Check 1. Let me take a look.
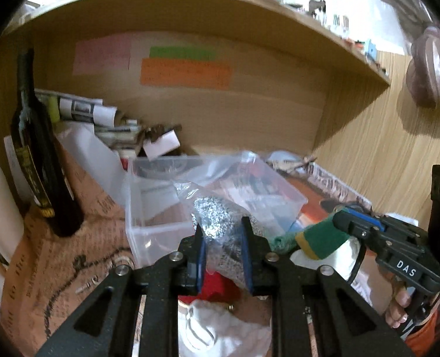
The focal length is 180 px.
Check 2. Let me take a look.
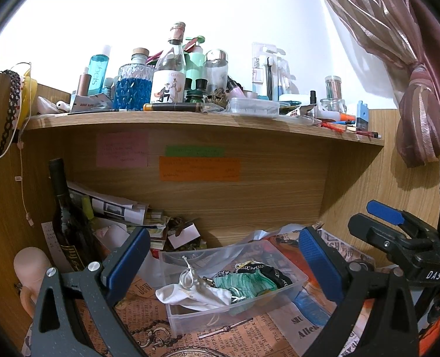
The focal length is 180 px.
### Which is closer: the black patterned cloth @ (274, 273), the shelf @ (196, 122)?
The shelf

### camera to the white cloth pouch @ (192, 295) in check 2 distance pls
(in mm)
204 mm

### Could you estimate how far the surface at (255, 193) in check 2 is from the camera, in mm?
502 mm

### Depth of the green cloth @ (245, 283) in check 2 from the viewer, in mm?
252 mm

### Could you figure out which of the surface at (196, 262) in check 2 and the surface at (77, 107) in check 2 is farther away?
The surface at (196, 262) in check 2

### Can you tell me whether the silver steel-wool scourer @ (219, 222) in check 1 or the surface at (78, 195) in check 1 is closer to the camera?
The silver steel-wool scourer @ (219, 222) in check 1

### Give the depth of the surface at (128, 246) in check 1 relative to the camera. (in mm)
222 mm

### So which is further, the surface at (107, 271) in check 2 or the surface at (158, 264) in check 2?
The surface at (158, 264) in check 2

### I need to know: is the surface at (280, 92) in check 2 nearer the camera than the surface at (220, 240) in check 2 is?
Yes

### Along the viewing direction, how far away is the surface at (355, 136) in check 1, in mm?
370 mm

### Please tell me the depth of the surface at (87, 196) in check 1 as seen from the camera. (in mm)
229 mm

